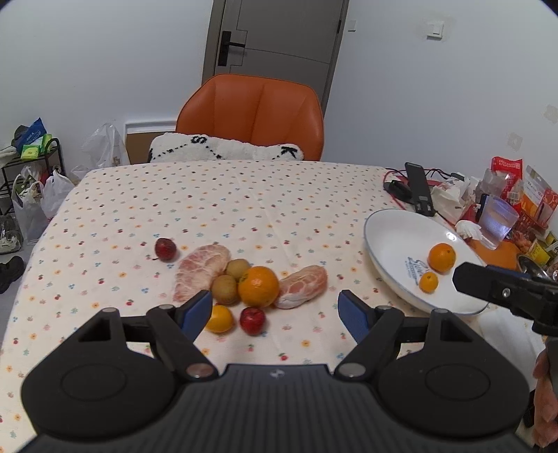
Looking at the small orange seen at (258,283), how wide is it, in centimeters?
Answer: That'd be about 3.7 centimeters.
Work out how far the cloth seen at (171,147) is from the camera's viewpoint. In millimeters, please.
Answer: Depth: 699 millimeters.
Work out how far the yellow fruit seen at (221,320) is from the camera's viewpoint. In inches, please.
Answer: Looks like 8.1 inches.
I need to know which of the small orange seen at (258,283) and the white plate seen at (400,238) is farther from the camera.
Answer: The white plate is farther.
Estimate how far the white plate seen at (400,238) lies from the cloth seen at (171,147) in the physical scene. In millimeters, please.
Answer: approx 658 millimeters
